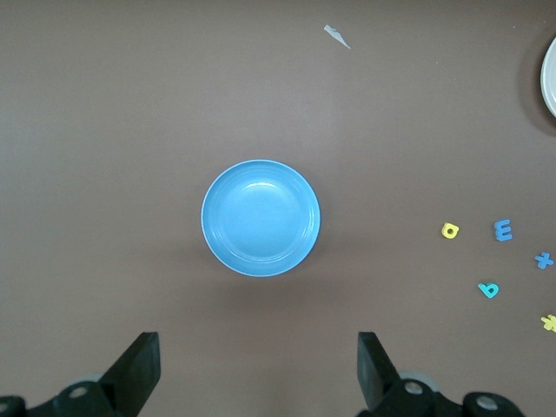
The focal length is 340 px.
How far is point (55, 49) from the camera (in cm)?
54.6
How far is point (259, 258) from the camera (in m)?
0.586
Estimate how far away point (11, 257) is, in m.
0.587
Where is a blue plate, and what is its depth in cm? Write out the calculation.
Pixel: (261, 218)
Opposite edges: (201, 218), (320, 218)
Size in the image = 320 − 201 = 119 px
Actual size ≈ 19.8 cm
Distance = focal length × actual size ÷ size in the image = 340 × 19.8 ÷ 119 = 56.6 cm
